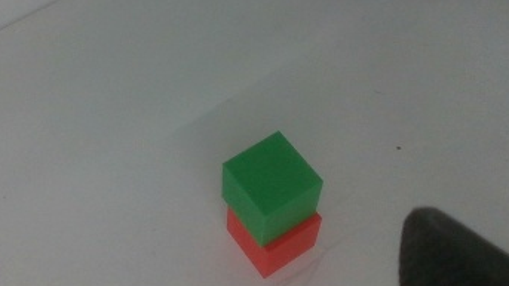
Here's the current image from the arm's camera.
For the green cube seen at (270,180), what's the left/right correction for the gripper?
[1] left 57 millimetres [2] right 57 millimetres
2
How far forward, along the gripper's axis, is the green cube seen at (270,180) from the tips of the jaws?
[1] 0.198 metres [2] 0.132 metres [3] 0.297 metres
3
